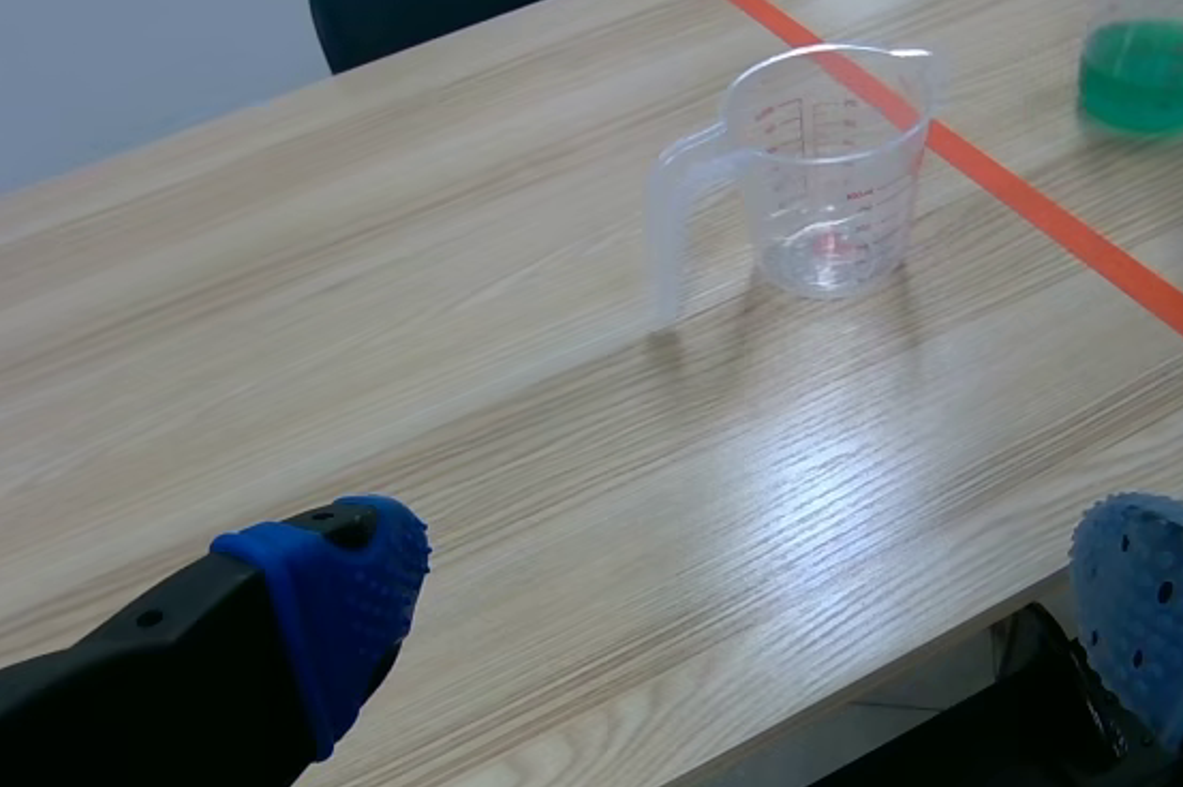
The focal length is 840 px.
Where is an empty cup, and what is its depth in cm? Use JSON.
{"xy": [820, 170], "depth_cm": 33.7}
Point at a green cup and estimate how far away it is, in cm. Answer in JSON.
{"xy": [1160, 54], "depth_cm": 41.7}
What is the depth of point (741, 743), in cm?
28.6
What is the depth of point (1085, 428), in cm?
34.3
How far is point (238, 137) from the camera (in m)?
0.58
